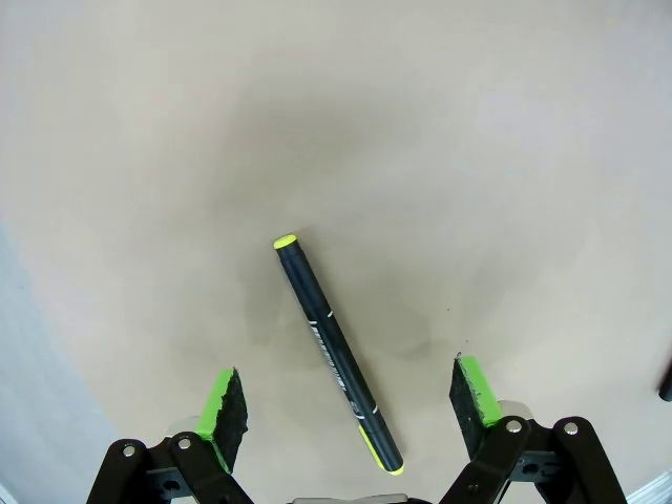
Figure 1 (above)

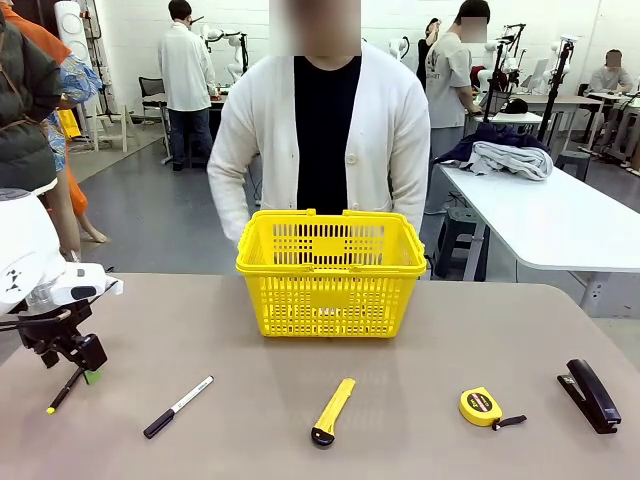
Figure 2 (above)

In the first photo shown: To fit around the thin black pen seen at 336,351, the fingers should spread 0.4 inches.
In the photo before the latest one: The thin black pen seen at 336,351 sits 6.0 inches from the camera.
